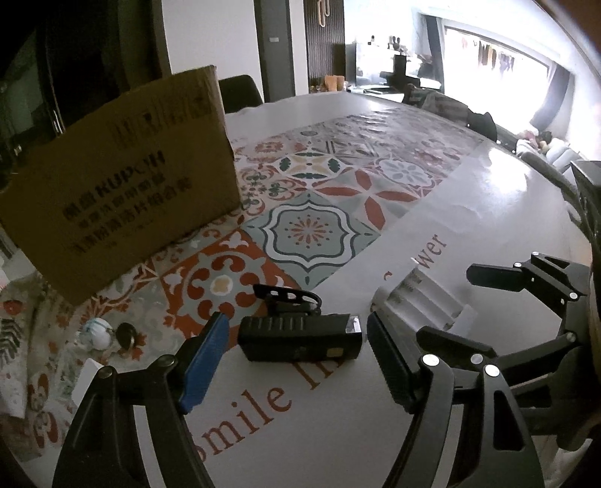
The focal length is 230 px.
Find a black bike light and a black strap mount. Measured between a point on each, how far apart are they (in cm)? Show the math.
Black bike light: at (300, 338), depth ≈ 11.9 cm
Black strap mount: at (289, 296), depth ≈ 15.1 cm
Difference in the image plane ≈ 1.9 cm
Depth difference = 15.1 − 11.9 = 3.2 cm
Straight-line distance = √(difference in the image plane² + depth difference²) = √(1.9² + 3.2²) = 3.7 cm
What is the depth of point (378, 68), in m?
2.709
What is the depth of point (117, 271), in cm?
17.8
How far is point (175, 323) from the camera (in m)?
0.154
